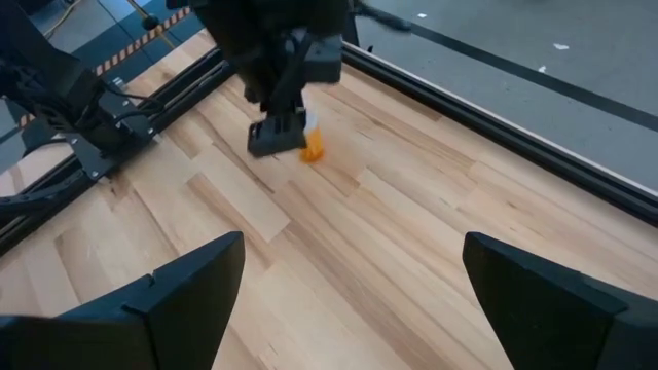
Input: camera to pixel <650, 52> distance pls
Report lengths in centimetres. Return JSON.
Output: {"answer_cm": 152.3}
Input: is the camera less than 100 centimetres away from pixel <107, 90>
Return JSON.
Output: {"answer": true}
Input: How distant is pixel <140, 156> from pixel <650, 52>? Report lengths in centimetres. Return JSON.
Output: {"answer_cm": 212.1}
